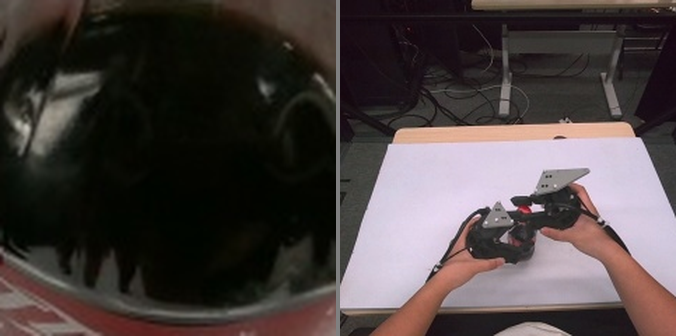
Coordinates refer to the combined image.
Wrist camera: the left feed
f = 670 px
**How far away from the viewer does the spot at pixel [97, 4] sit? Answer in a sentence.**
It's 2.6 in away.

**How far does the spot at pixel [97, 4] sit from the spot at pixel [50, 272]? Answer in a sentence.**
The distance is about 1.1 in.

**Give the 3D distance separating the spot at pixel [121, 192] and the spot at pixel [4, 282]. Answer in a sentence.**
I'd say 0.8 in.

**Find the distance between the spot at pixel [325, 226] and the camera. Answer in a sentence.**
It's roughly 2.9 in from the lens.

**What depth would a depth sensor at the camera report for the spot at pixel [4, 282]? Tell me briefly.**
Roughly 3.0 in from the viewpoint.

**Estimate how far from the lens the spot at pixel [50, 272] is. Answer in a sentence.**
That's 2.8 in.

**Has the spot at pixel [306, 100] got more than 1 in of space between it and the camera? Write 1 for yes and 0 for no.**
1

